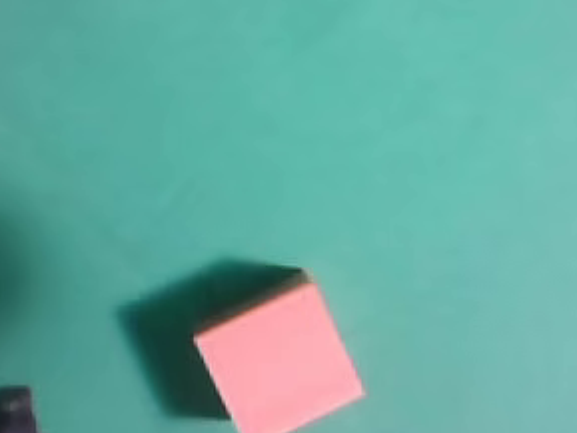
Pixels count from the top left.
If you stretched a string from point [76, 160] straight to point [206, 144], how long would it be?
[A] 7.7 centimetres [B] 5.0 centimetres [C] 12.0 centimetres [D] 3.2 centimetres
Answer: D
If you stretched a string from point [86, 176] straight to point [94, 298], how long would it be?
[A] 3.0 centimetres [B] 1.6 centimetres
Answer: A
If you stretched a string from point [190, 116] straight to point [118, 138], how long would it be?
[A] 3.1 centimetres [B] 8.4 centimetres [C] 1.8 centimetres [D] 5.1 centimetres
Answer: C
